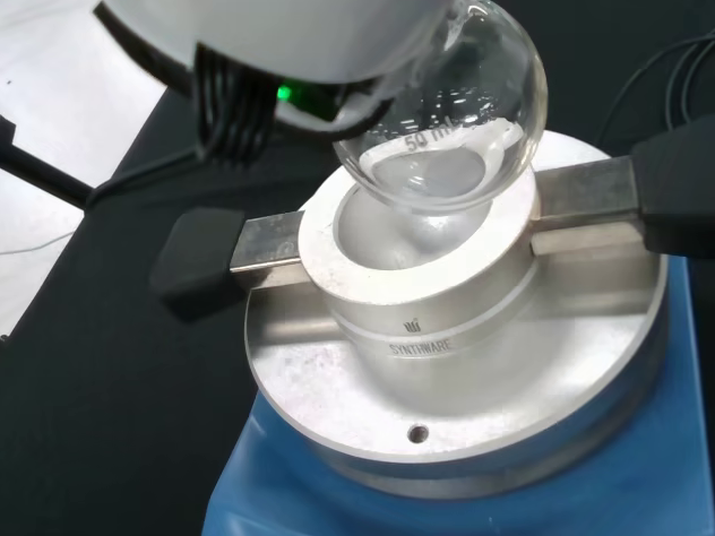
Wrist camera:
The distance separating the silver heating block at x=437, y=303 and the bulb at x=441, y=109 is roughly 2.2 inches.
Between the silver heating block at x=437, y=303 and the bulb at x=441, y=109, the nearer to the camera turns out to be the bulb.
Pixel x=565, y=402 sits 7.3 inches from the camera.
In camera coordinates, pixel x=573, y=423 has a depth of 7.4 inches.
The depth of pixel x=617, y=186 is 7.8 inches.
